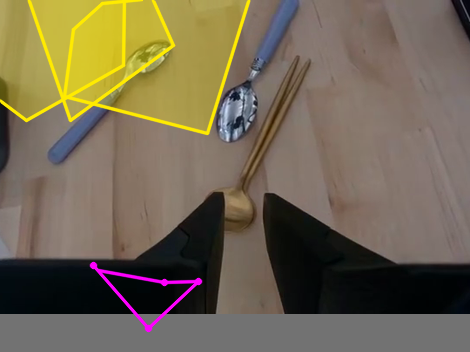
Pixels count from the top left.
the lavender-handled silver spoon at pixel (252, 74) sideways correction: right: 2 centimeters
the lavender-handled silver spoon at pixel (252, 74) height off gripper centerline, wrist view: up: 4 centimeters
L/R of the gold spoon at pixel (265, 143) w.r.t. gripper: right
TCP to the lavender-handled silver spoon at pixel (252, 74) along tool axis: 18 centimeters
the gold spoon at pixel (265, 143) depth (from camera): 24 centimeters
